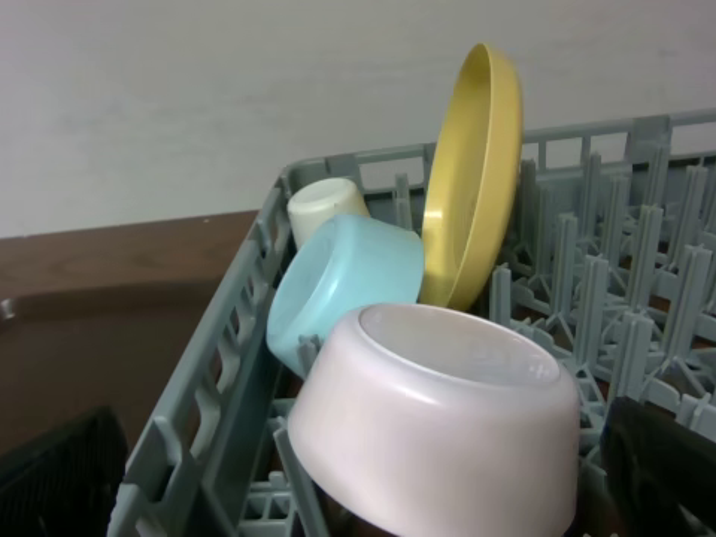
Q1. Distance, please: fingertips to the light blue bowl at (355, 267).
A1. ~16.9 centimetres.

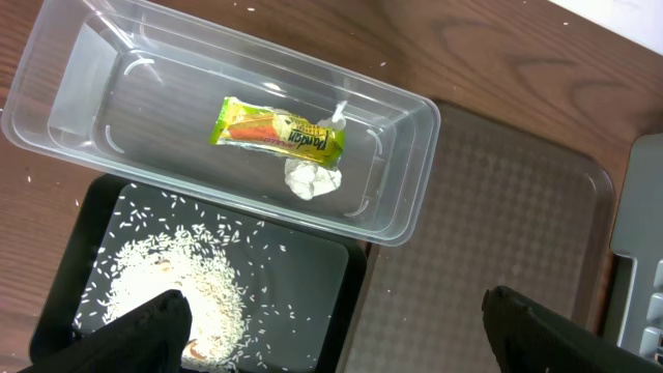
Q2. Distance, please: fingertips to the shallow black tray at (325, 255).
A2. ~28.4 centimetres.

